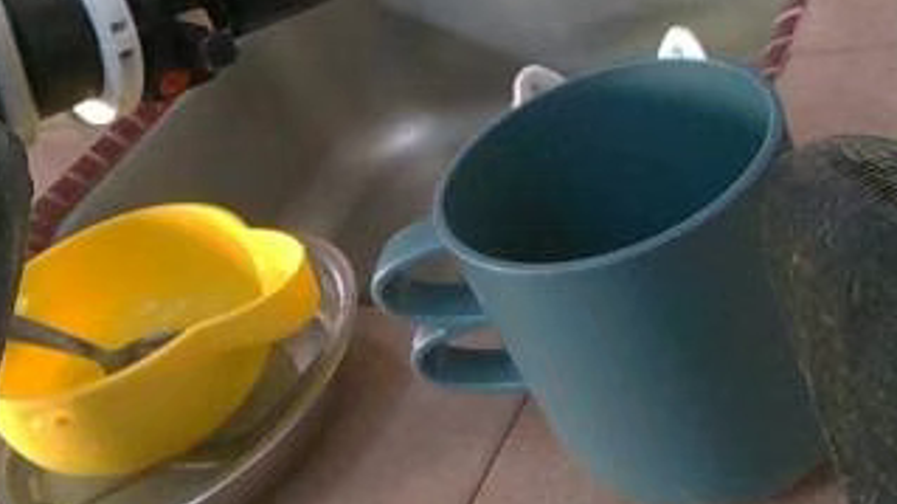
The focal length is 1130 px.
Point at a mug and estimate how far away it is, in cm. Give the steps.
Position in the image: (597, 218)
Edges: (565, 86), (609, 484)
Span in pixels = √((609 - 565)² + (484 - 86)²) = 400 px
Physical span ≈ 10.2 cm
Distance = focal length × physical span / span in pixels = 1130 × 10.2 / 400 = 28.8 cm
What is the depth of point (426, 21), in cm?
77.6
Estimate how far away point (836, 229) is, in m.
0.088
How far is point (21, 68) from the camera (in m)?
0.356
